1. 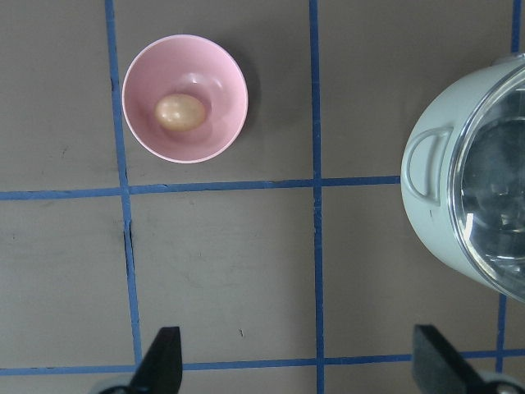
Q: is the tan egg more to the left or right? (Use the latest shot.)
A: Left
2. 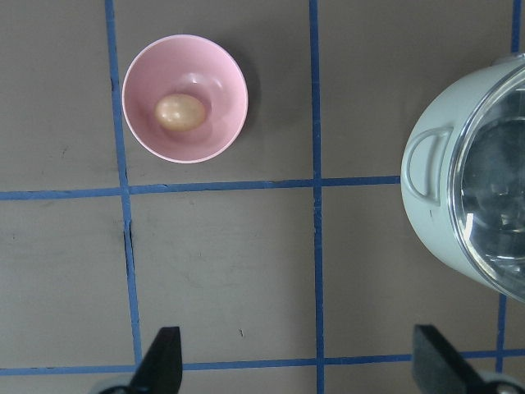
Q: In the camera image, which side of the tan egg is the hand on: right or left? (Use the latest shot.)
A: Right
